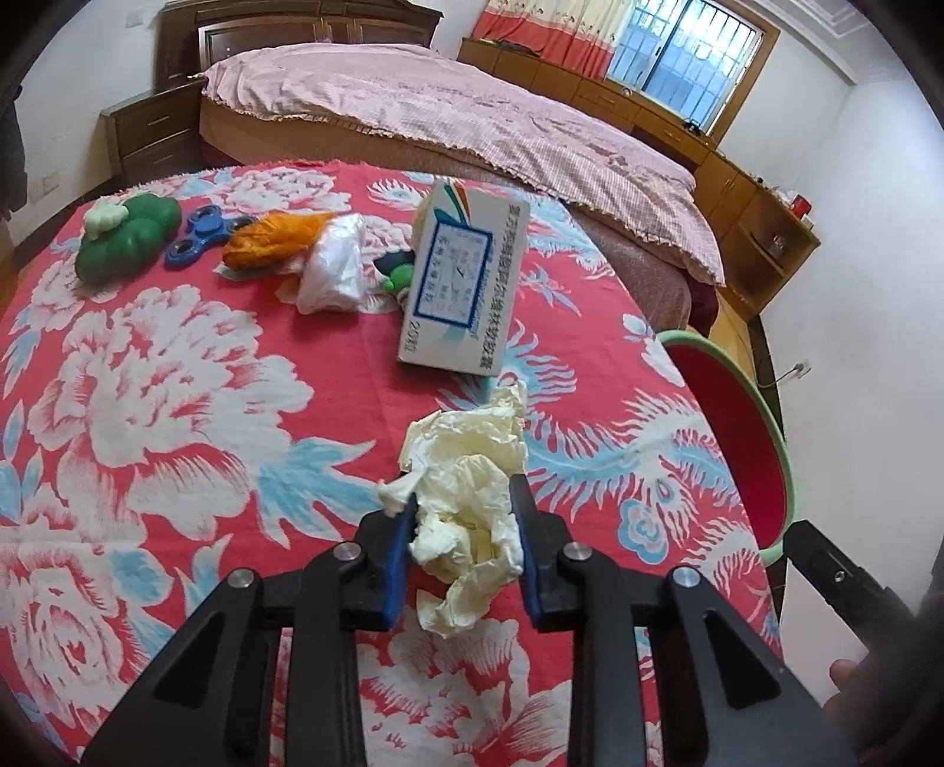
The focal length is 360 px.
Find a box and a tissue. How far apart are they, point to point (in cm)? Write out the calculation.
Box: at (464, 278), depth ≈ 16.1 cm
Tissue: at (466, 478), depth ≈ 10.5 cm
Gap across the image ≈ 7.7 cm
Depth gap = 16.1 - 10.5 = 5.6 cm
Distance = sqrt(gap across the image^2 + depth gap^2) = sqrt(7.7^2 + 5.6^2) = 9.5 cm
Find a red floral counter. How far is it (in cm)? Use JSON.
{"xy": [177, 384], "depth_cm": 13.4}
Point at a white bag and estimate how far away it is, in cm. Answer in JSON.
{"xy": [337, 266], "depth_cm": 16.7}
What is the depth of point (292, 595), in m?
0.065
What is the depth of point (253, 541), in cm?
11.2
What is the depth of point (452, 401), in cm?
17.4
